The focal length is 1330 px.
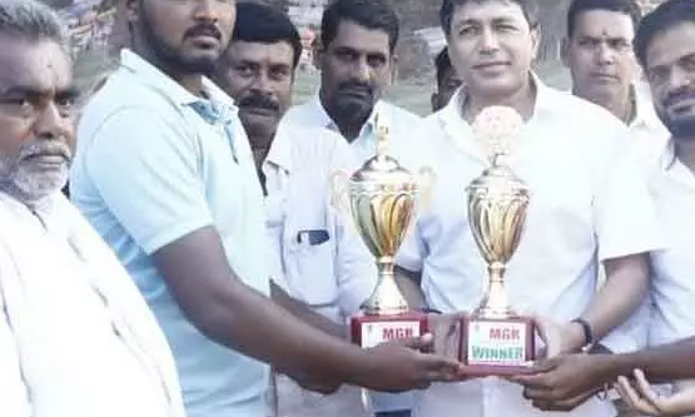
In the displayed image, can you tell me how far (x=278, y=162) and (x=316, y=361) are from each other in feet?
3.63

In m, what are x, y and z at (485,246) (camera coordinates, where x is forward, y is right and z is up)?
(3.23, 0.34, -0.09)

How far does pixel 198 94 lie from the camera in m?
3.31

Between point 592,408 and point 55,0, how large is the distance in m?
3.86

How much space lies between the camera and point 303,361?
10.3 ft

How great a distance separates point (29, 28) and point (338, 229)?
1.57 meters

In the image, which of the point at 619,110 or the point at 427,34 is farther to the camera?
the point at 427,34

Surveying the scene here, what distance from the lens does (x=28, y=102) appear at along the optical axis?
95.7 inches

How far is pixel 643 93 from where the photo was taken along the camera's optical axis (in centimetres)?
636

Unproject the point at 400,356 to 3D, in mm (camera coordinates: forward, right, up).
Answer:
(3168, 125, -354)

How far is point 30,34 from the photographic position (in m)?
2.44

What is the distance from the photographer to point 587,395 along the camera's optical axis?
3.21m

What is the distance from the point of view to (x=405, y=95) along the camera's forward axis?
7.06 meters

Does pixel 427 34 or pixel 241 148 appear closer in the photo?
pixel 241 148

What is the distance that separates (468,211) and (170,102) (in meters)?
0.76

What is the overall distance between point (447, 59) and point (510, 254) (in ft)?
5.68

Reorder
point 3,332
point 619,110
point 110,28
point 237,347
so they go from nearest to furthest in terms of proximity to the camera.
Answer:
point 3,332
point 237,347
point 619,110
point 110,28

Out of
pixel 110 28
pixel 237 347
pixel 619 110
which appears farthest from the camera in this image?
pixel 110 28

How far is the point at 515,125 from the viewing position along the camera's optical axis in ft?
10.7

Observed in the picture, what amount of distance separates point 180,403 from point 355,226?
1.07 metres

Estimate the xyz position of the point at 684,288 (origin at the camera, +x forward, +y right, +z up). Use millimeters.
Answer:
(3411, 882, -208)

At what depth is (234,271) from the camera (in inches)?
126

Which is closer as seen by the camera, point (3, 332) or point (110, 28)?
point (3, 332)
